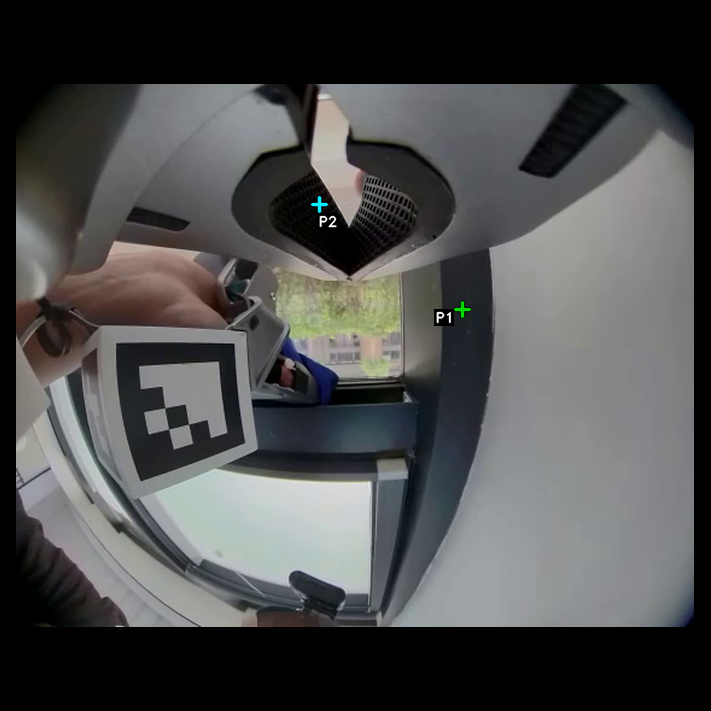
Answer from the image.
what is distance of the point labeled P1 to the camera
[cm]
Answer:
12.5 centimeters
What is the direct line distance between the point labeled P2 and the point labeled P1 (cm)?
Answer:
11.6 centimeters
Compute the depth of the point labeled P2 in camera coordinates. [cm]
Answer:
6.5 centimeters
